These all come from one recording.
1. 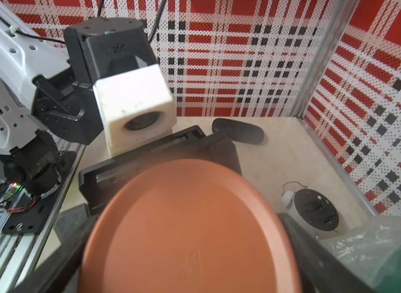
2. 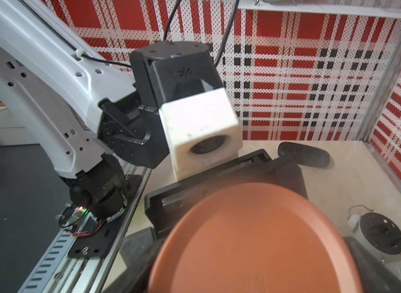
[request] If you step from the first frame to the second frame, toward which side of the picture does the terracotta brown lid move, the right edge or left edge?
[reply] right edge
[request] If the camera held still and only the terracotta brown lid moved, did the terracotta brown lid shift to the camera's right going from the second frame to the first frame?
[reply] no
